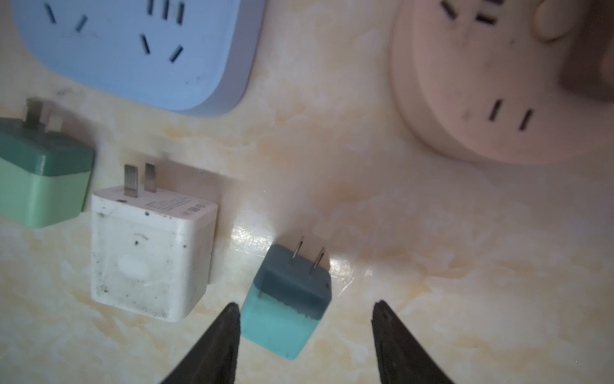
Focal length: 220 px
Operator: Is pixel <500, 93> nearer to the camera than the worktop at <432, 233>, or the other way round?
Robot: Pixel <500, 93>.
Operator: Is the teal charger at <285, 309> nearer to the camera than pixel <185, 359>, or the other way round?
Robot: Pixel <185, 359>.
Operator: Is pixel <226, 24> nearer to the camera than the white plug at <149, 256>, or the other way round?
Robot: Pixel <226, 24>.
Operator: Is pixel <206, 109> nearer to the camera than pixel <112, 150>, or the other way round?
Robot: Pixel <206, 109>.
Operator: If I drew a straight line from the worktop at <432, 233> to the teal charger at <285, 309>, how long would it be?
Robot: Around 9.2cm.
